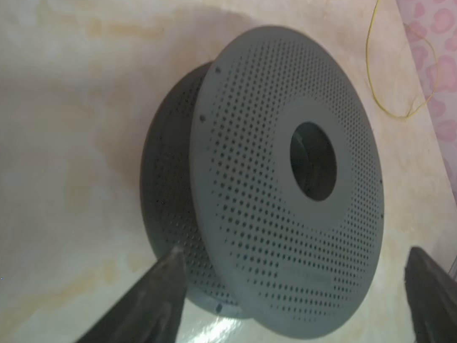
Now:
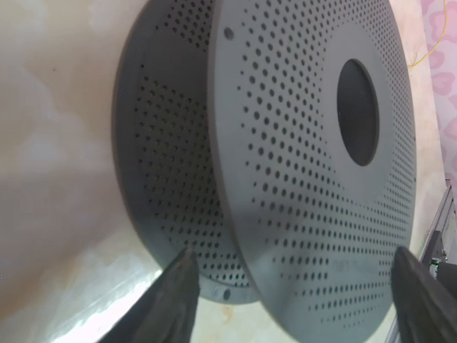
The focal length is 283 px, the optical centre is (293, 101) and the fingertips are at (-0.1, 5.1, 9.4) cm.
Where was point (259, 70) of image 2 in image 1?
[222, 137]
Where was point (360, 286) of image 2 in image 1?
[321, 293]
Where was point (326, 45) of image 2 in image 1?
[277, 116]
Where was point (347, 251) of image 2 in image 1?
[303, 264]
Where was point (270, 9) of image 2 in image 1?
[231, 100]
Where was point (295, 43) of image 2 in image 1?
[250, 117]
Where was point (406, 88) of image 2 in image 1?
[368, 139]
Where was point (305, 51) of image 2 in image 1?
[259, 122]
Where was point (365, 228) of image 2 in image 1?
[322, 249]
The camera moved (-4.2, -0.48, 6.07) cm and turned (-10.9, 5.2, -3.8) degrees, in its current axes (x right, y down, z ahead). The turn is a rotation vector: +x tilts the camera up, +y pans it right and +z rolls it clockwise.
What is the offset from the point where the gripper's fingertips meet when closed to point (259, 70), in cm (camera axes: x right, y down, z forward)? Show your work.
In image 1: (222, 137)
Lens distortion: small
With the camera's turn undone = (222, 137) rotated by (10.9, -5.2, 3.8) degrees = (194, 77)
Disparity in x = 194 − 259 = -65 px
Pixels from centre = 194 − 293 = -99 px
Depth = (focal length × move right − pixels from centre × move ahead) / disparity = (283 × (-4.2) − (-99) × 6.07) / (-65) = (-1188.6 − (-600.93)) / (-65) = -587.67 / (-65) = 9.0 cm
Right of the camera = (x − centre x) × depth / focal length = (259 − 293) × 9.0 / 283 = -1.1 cm
Down from the camera = (y − centre y) × depth / focal length = (70 − 101) × 9.0 / 283 = -1.0 cm
From the fingertips = (right, down, depth) − fingertips = (-1.1, -1.0, 9.0) − (-0.1, 5.1, 9.4) = (-1.0, -6.1, -0.4) cm
Would closing now pinch that exact spot? no
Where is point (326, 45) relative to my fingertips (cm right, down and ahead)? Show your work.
In image 1: (277, 116)
Lens distortion: small
With the camera's turn undone = (277, 116) rotated by (10.9, -5.2, 3.8) degrees = (252, 60)
Disparity in x = 252 − 326 = -74 px
Pixels from centre = 252 − 293 = -41 px
Depth = (focal length × move right − pixels from centre × move ahead) / disparity = (283 × (-4.2) − (-41) × 6.07) / (-74) = (-1188.6 − (-248.87)) / (-74) = -939.73 / (-74) = 12.7 cm
Right of the camera = (x − centre x) × depth / focal length = (326 − 293) × 12.7 / 283 = 1.5 cm
Down from the camera = (y − centre y) × depth / focal length = (45 − 101) × 12.7 / 283 = -2.5 cm
From the fingertips = (right, down, depth) − fingertips = (1.5, -2.5, 12.7) − (-0.1, 5.1, 9.4) = (1.6, -7.6, 3.3) cm
Would closing now pinch that exact spot? no
